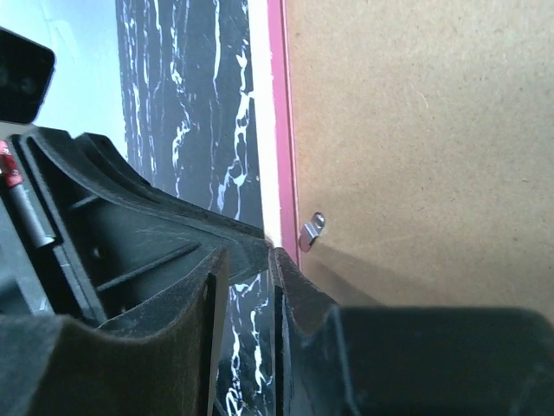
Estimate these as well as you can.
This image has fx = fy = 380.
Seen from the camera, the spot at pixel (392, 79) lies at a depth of 12.0 centimetres.
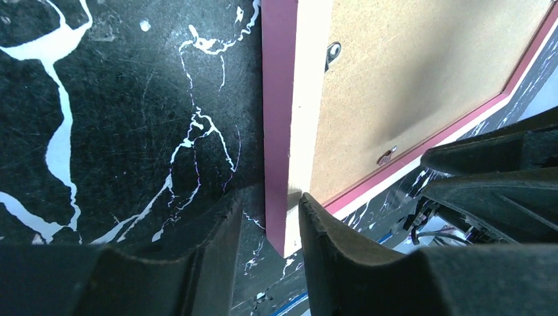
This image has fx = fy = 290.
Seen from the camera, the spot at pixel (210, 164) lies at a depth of 12.7 centimetres.
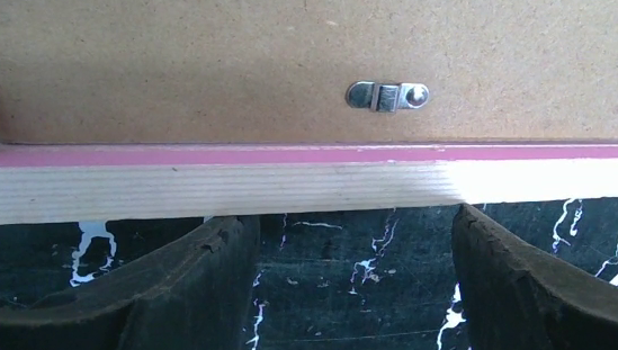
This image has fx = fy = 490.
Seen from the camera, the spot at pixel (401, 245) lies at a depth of 17.2 centimetres.
